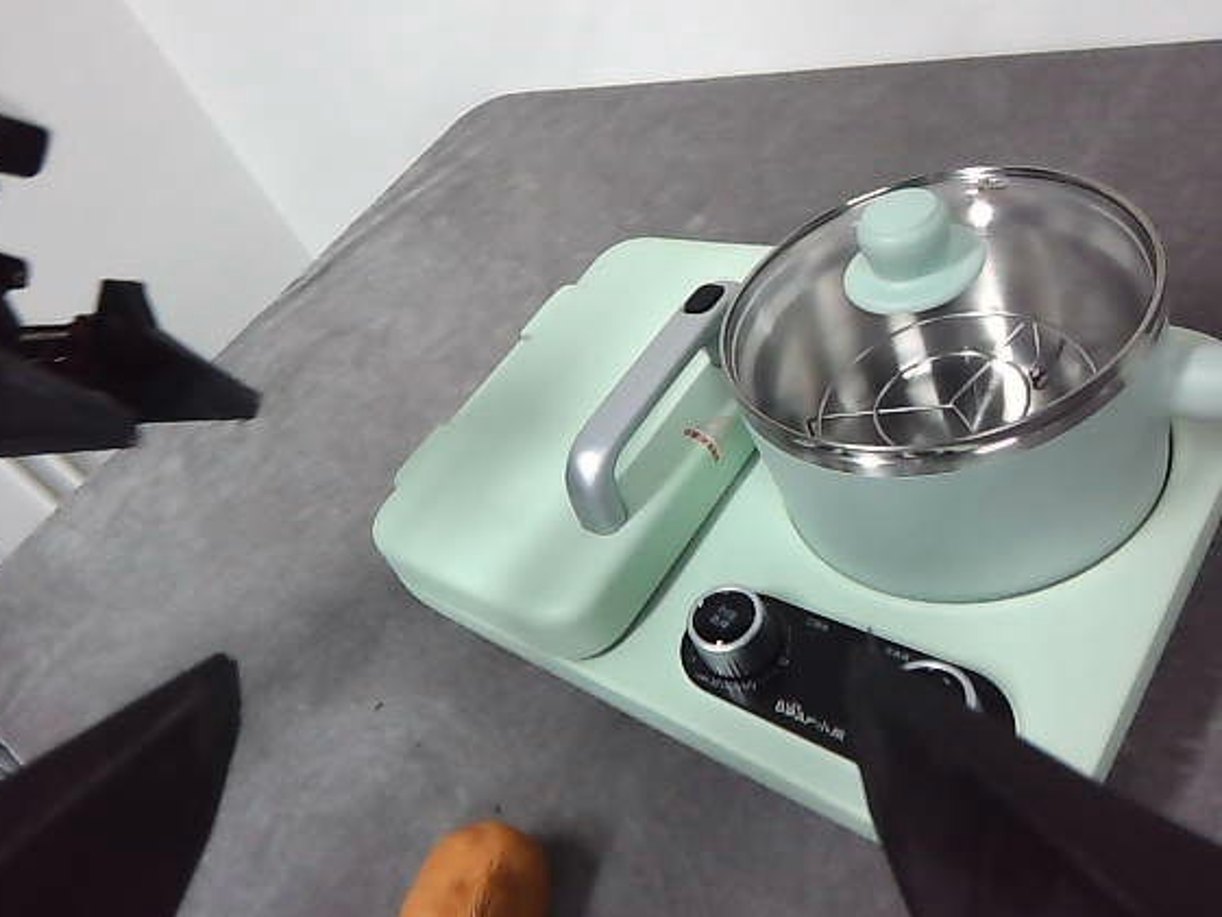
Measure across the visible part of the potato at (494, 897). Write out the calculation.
Physical size ≈ 6.1 cm
Edges: (406, 897), (550, 897)
Apparent size = 550 - 406 = 144 px
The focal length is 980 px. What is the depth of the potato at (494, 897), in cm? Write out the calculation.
Distance = focal length * physical size / apparent size = 980 * 6.1 / 144 = 41.5 cm
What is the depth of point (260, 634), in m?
0.644
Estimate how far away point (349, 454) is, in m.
0.743
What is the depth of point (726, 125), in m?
0.831
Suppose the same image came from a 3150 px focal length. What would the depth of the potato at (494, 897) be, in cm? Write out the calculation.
Distance = focal length * physical size / apparent size = 3150 * 6.1 / 144 = 133.4 cm
